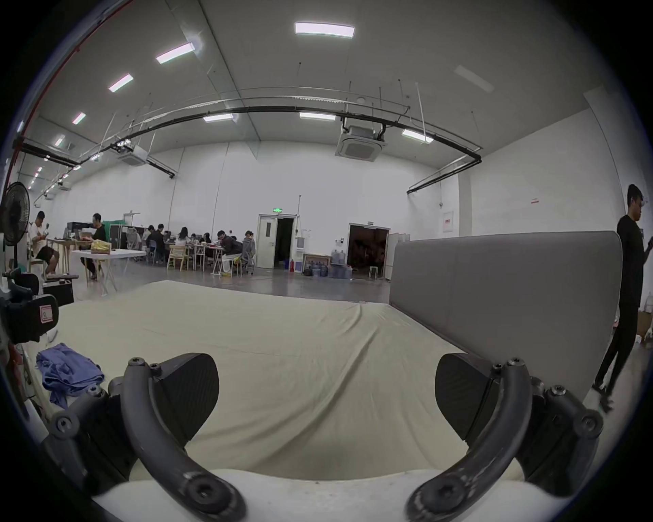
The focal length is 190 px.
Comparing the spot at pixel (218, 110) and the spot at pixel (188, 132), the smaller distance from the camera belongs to the spot at pixel (218, 110).
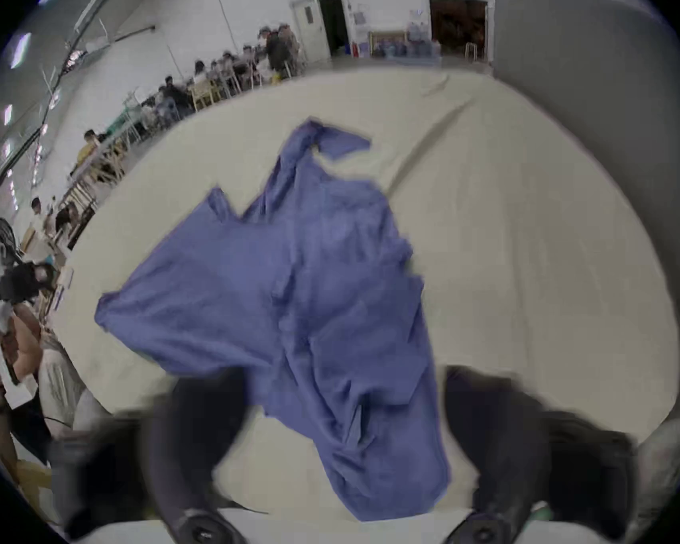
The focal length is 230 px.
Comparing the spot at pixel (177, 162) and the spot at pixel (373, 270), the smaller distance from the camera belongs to the spot at pixel (373, 270).
